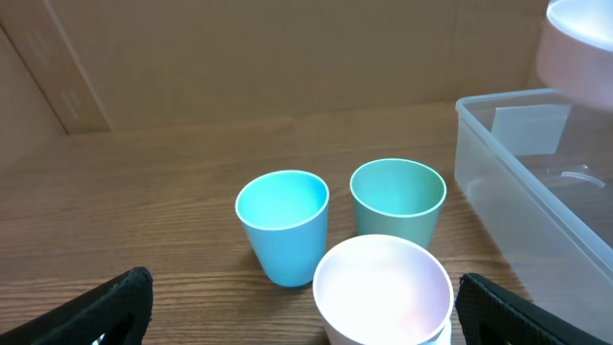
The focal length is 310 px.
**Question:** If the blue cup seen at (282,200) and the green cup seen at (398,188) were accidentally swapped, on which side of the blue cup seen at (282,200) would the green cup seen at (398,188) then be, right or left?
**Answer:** Left

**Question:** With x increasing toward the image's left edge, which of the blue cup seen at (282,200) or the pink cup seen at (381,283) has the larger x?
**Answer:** The blue cup

